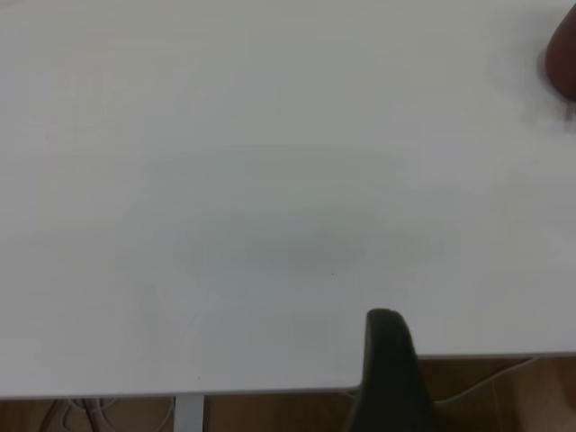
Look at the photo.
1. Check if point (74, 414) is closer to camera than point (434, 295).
nope
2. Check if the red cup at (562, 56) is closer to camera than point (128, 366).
nope
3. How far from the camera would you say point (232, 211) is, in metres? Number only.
0.517
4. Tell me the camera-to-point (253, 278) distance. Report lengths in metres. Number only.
0.490
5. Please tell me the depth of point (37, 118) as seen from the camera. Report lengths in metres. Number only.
0.558
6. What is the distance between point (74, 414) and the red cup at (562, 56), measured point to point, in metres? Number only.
1.127
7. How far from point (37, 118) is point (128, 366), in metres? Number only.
0.272
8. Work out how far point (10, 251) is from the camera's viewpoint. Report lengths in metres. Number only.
0.502
